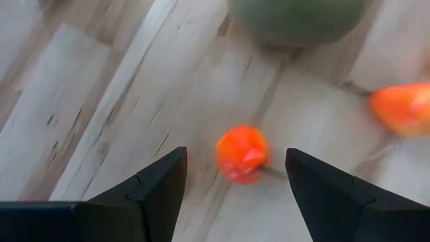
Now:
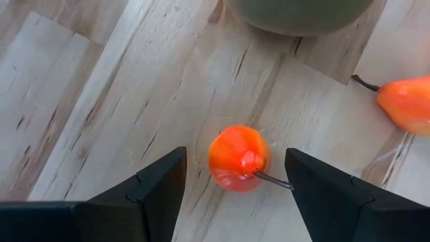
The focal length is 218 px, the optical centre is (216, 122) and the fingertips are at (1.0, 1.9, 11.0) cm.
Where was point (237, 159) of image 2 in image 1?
[242, 155]
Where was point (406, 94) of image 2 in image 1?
[395, 100]
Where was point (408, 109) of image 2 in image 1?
[396, 113]
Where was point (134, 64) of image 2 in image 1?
[151, 70]
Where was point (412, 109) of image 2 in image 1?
[400, 113]
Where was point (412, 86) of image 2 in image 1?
[400, 92]
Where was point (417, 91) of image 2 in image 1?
[405, 97]
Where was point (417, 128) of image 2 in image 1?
[403, 129]
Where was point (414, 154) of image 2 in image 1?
[402, 153]
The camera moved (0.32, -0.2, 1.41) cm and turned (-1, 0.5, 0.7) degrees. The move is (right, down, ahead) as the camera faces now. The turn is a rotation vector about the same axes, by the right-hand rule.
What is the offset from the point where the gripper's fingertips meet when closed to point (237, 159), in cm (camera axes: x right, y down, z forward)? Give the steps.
Match in image 1: (242, 155)
Lens distortion: small
Corrected for the turn = (242, 155) rotated by (1, -0.5, -0.7) degrees = (240, 151)
Parallax in y = 151 - 159 = -8 px, too small to triangulate
Estimated depth ~ 9.7 cm
Right of the camera = (x - centre x) * depth / focal length = (237 - 216) * 9.7 / 218 = 0.9 cm
Down from the camera = (y - centre y) * depth / focal length = (159 - 122) * 9.7 / 218 = 1.6 cm
Offset = (right, down, depth) - fingertips = (0.9, 1.6, 9.7) - (1.0, 1.9, 11.0) = (-0.1, -0.3, -1.3) cm
Between the fingers? yes
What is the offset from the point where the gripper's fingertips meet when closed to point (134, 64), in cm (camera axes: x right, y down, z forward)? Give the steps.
Match in image 1: (151, 70)
Lens distortion: small
Corrected for the turn = (151, 70) rotated by (1, -0.5, -0.7) degrees = (148, 67)
Parallax in x = 148 - 134 = 14 px
Pixels from centre = 148 - 216 = -68 px
Depth = (focal length * move right - pixels from centre * move ahead) / parallax = (218 * 0.32 - (-68) * 1.41) / 14 = (69.76 - (-95.88)) / 14 = 165.64 / 14 = 11.8 cm
Right of the camera = (x - centre x) * depth / focal length = (134 - 216) * 11.8 / 218 = -4.4 cm
Down from the camera = (y - centre y) * depth / focal length = (64 - 122) * 11.8 / 218 = -3.1 cm
Offset = (right, down, depth) - fingertips = (-4.4, -3.1, 11.8) - (1.0, 1.9, 11.0) = (-5.4, -5.0, 0.8) cm
Between the fingers? no
